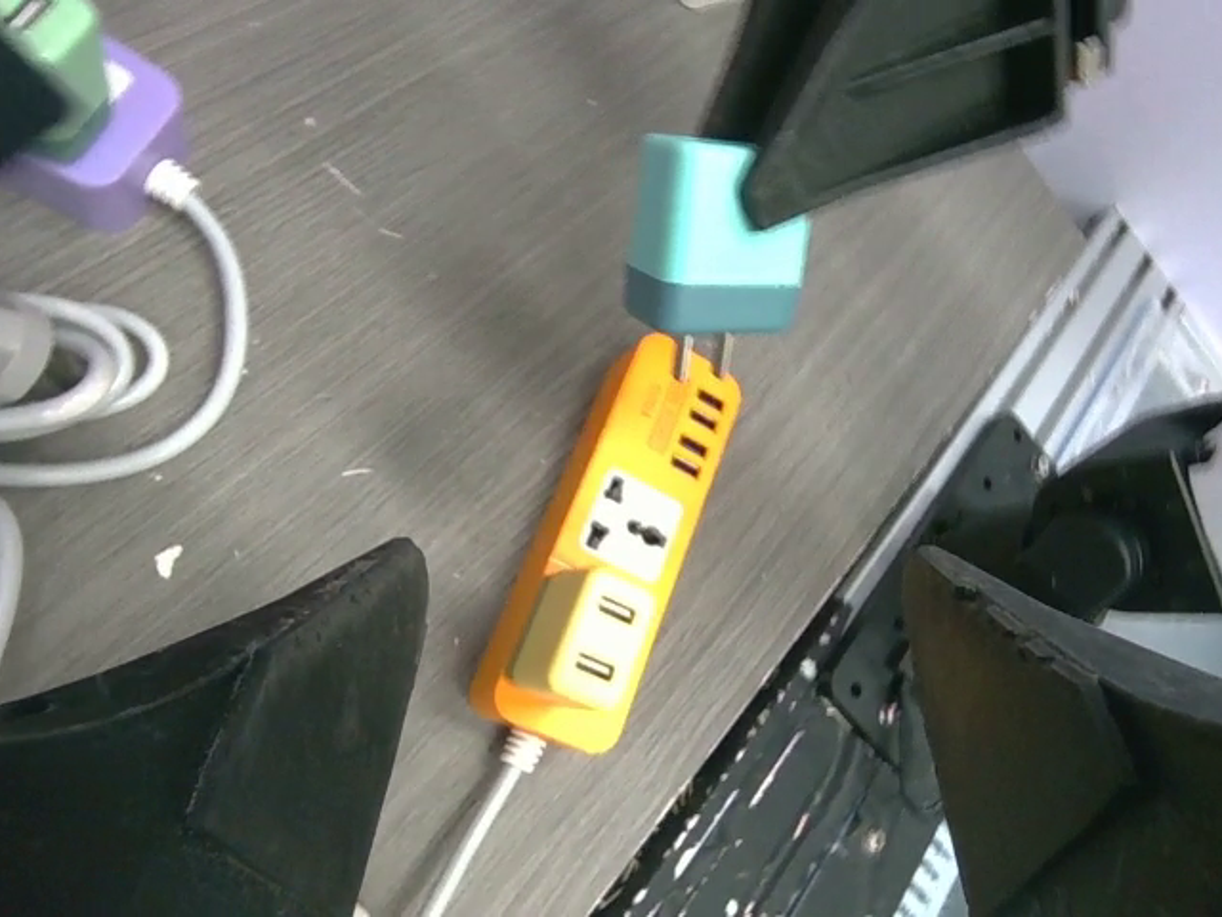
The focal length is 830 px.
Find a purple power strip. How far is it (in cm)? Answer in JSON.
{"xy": [88, 190], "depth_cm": 24.8}
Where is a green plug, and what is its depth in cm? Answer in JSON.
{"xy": [71, 48], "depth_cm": 21.3}
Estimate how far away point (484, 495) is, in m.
0.315
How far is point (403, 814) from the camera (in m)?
0.279
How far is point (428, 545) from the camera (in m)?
0.301
